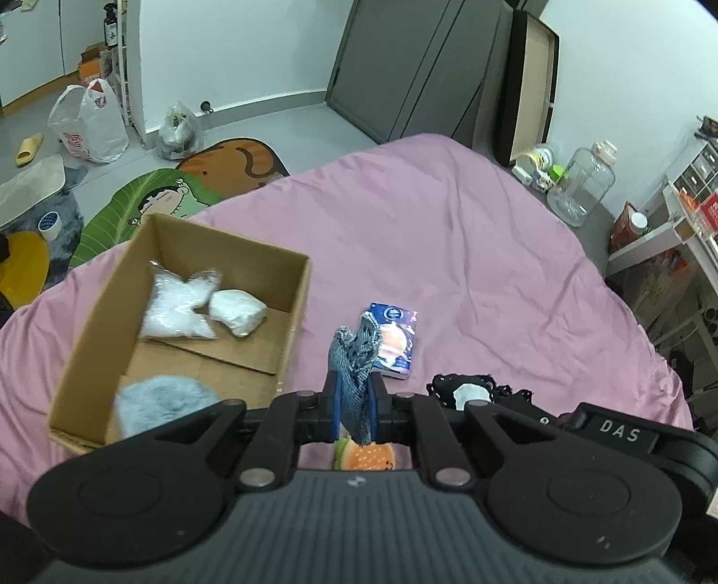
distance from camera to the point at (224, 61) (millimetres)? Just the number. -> 922
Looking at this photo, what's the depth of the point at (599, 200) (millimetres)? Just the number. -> 576
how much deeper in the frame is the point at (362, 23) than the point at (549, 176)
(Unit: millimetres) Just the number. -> 315
